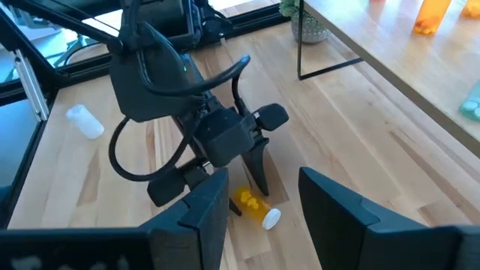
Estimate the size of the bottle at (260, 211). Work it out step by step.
Real span: about 6.9 cm
Edges: (234, 193), (276, 222)
Span in pixels = sqrt((276 - 234)^2 + (222 - 193)^2) = 51 px
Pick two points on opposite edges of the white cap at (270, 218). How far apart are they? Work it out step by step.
Real span: about 2.8 cm
Edges: (263, 227), (279, 210)
Span in pixels = sqrt((279 - 263)^2 + (227 - 210)^2) = 23 px
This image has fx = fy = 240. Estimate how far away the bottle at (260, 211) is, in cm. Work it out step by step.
Depth = focal length * real span / span in pixels = 240 * 6.9 / 51 = 32.5 cm
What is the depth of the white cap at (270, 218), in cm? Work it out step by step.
Depth = focal length * real span / span in pixels = 240 * 2.8 / 23 = 29.2 cm
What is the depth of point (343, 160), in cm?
34.5
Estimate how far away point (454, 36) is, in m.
0.251
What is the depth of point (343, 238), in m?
0.069
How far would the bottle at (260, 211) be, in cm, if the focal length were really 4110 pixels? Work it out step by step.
Depth = focal length * real span / span in pixels = 4110 * 6.9 / 51 = 556.1 cm
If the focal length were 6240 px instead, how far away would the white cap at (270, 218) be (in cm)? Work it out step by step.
Depth = focal length * real span / span in pixels = 6240 * 2.8 / 23 = 759.7 cm
